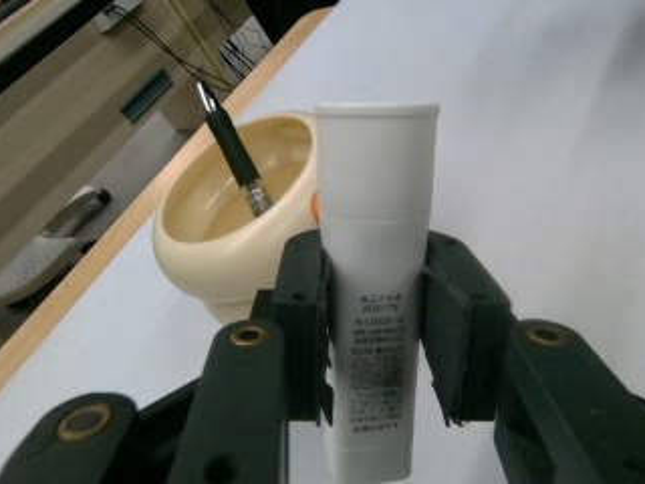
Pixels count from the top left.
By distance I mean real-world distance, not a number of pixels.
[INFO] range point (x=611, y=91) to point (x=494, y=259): 13.8 centimetres
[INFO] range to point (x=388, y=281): 8.9 centimetres
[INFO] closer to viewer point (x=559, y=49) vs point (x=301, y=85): Point (x=559, y=49)
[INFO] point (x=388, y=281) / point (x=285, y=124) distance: 14.2 centimetres
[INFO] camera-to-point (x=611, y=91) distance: 26.4 centimetres
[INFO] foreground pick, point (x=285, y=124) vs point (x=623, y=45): Point (x=285, y=124)
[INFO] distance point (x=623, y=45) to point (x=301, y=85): 27.8 centimetres
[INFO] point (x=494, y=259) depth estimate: 22.8 centimetres
